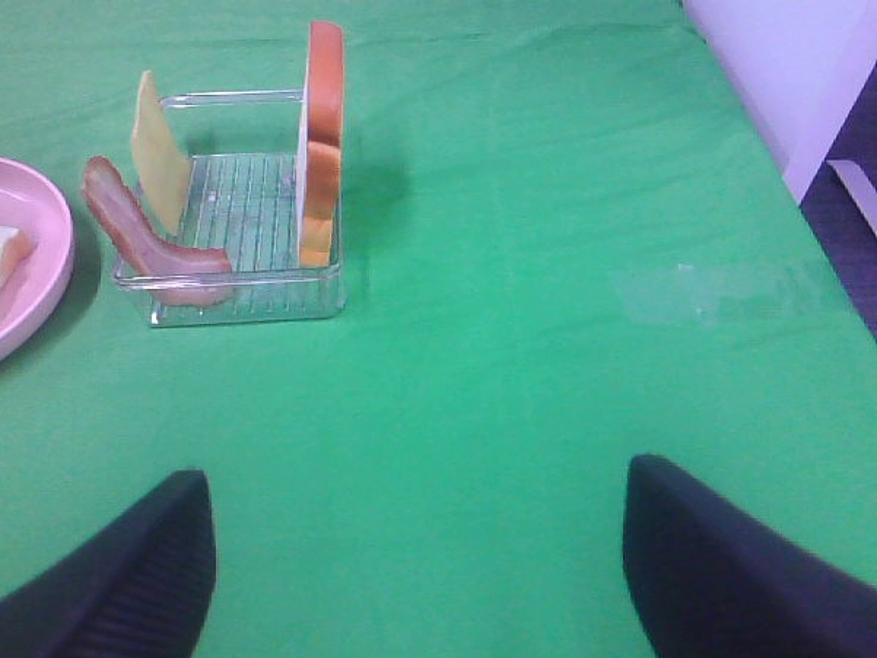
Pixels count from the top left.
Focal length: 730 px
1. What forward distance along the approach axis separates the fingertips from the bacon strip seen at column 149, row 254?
0.342 metres
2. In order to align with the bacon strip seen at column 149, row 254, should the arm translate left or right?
left
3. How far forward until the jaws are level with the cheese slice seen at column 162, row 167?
0.414 metres
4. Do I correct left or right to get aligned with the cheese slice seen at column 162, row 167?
left
